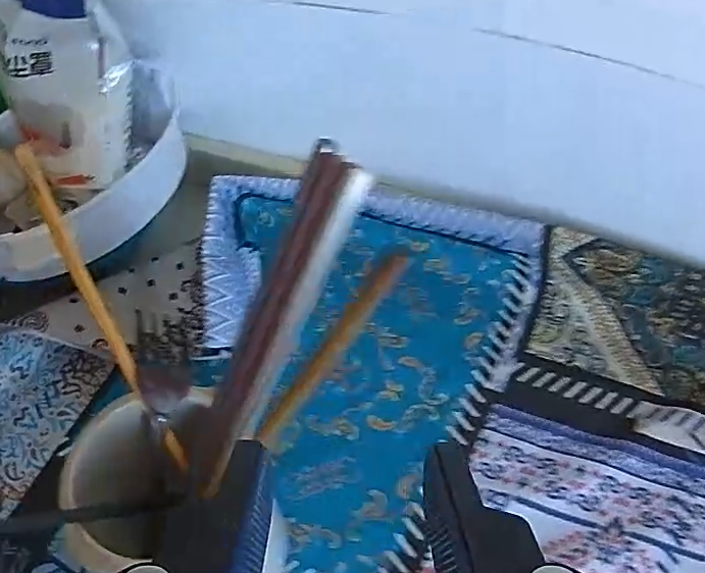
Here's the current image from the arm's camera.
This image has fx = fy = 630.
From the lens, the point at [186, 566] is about 83 mm away.
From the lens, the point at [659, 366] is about 358 mm away.
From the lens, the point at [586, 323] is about 383 mm away.
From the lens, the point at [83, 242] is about 364 mm away.
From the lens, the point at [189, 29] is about 400 mm away.
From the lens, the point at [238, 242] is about 433 mm away.
